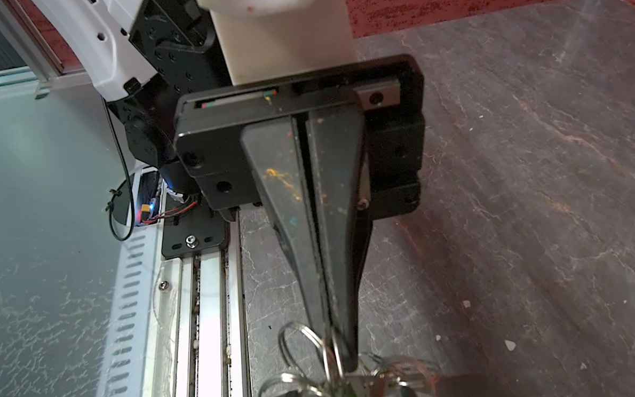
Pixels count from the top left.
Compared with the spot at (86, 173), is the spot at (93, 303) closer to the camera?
Yep.

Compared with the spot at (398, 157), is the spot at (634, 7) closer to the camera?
Nope.

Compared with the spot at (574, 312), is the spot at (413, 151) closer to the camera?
Yep.

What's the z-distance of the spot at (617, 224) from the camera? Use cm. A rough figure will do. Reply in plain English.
I'd estimate 36 cm.

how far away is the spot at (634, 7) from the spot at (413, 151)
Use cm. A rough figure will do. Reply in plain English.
Approximately 74 cm.

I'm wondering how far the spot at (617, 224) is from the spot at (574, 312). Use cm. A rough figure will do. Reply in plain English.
Around 12 cm, point to point.

